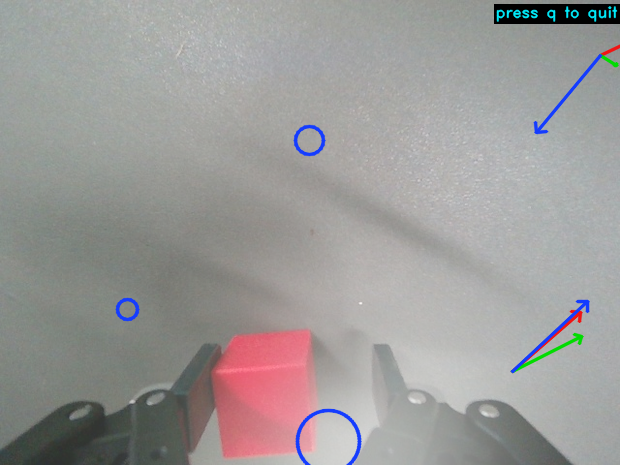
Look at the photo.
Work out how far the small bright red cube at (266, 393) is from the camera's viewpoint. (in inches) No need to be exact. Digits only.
5
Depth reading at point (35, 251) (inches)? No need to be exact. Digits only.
7
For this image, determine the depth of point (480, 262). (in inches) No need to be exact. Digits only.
7
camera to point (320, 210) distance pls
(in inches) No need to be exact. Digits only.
7
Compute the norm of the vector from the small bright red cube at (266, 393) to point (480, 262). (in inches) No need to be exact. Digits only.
4
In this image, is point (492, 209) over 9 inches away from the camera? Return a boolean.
false
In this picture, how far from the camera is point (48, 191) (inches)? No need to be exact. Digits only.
7
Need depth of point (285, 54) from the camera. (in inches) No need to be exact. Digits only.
6
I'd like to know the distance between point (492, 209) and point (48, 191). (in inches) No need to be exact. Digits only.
8
